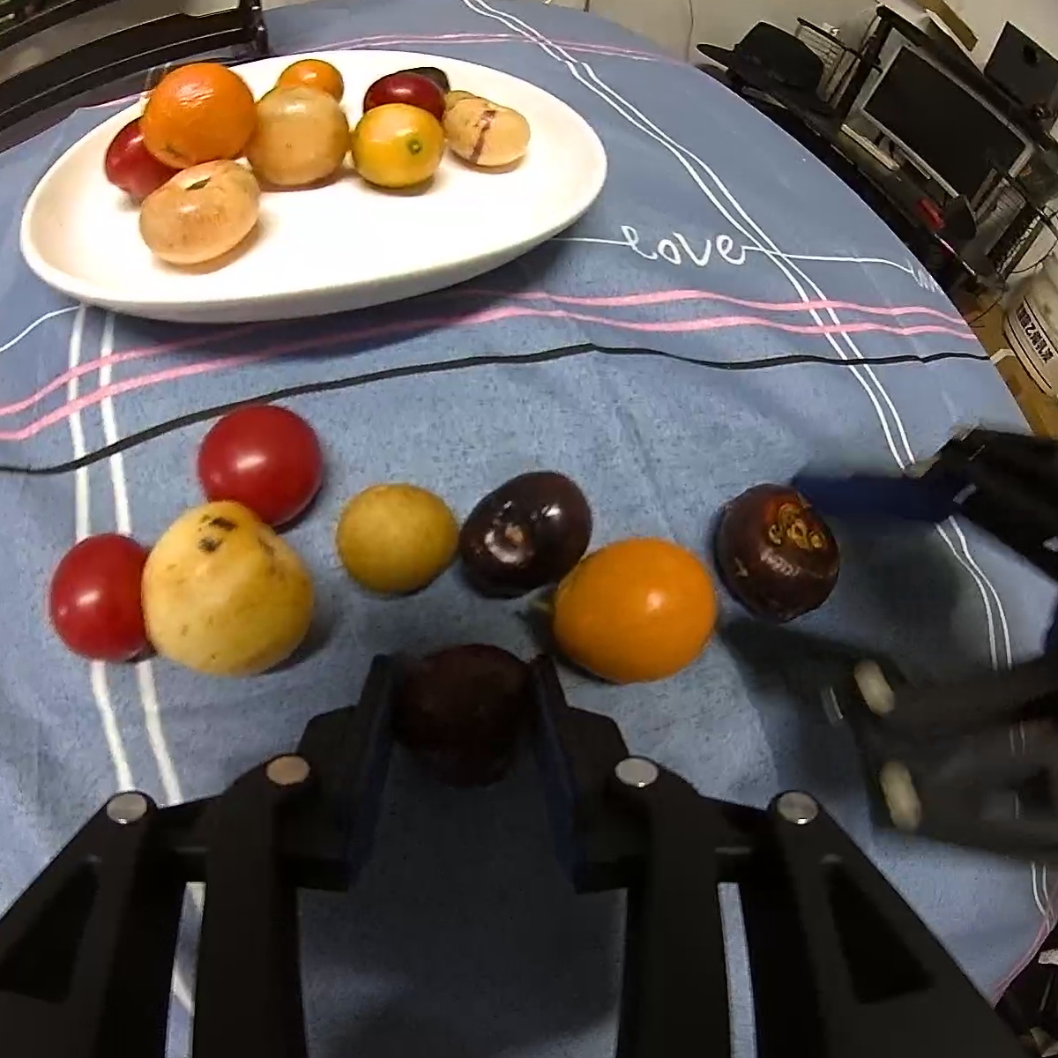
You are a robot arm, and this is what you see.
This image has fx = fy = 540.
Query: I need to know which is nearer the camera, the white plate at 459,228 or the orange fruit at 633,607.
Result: the orange fruit
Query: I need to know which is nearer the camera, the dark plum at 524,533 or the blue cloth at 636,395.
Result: the dark plum
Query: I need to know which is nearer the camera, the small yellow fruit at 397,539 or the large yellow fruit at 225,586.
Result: the large yellow fruit
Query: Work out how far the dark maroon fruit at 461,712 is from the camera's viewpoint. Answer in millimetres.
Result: ~103 mm
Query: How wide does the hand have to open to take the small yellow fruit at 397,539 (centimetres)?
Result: ~3 cm
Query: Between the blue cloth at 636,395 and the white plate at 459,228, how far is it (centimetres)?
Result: ~10 cm
